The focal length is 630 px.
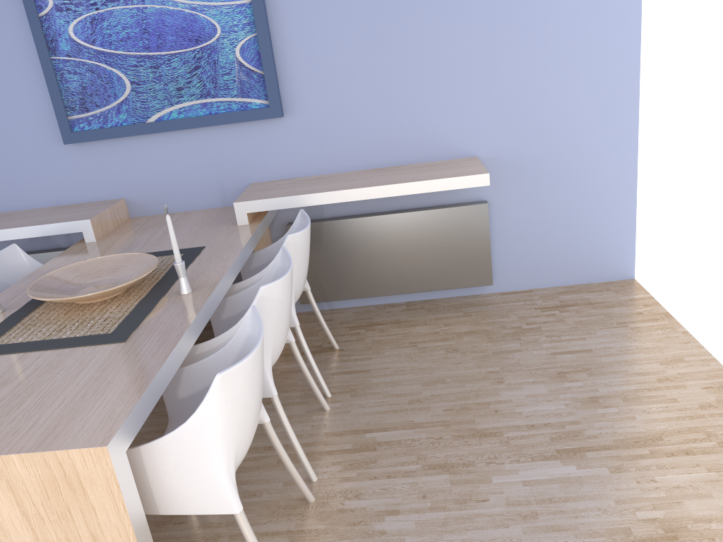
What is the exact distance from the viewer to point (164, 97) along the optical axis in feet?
11.2

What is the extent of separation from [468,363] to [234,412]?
1625mm

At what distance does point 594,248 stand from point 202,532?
2.65 m

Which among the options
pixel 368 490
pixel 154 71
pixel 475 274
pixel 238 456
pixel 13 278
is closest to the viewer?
pixel 238 456

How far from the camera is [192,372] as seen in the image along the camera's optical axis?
208 centimetres

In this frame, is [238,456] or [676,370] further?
[676,370]

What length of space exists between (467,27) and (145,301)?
216cm

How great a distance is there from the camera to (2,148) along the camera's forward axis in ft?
11.8

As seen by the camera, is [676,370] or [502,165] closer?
[676,370]

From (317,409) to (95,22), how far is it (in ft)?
7.60

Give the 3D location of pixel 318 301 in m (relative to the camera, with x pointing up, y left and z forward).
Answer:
(-0.19, 0.26, 3.78)

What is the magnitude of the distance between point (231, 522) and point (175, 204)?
2.05 metres

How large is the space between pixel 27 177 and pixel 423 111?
91.8 inches

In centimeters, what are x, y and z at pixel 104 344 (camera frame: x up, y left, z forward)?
(-24, 83, 202)

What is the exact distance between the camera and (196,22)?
3266 mm

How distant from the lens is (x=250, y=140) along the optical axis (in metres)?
3.54

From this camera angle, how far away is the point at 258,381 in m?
1.78

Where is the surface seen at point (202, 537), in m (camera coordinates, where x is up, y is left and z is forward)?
(-0.92, 0.55, 2.16)

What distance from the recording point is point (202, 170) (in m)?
3.61

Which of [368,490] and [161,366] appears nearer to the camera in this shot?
[161,366]

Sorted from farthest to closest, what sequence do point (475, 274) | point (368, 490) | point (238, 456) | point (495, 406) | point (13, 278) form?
1. point (475, 274)
2. point (13, 278)
3. point (495, 406)
4. point (368, 490)
5. point (238, 456)

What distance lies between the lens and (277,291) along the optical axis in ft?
7.27

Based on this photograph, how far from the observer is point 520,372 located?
114 inches
